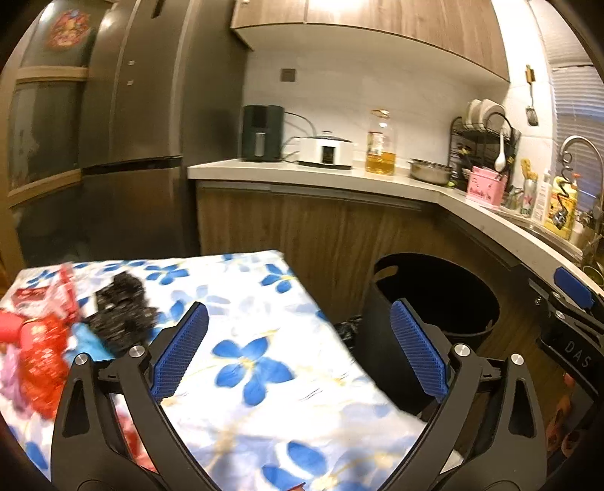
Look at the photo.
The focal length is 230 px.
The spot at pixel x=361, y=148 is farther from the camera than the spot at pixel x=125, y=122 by 58.8 centimeters.
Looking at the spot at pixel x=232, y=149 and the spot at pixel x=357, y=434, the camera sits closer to the spot at pixel x=357, y=434.
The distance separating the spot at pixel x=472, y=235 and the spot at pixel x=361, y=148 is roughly 87.0 centimeters.
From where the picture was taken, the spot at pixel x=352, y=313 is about 100.5 centimeters away.
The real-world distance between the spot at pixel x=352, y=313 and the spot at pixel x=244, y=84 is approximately 142.4 centimeters.
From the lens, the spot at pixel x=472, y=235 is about 53.6 centimeters away.
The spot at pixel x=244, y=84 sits 114.4 centimeters from the camera.
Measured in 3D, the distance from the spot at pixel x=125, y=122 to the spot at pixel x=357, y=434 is 111.4 centimeters.
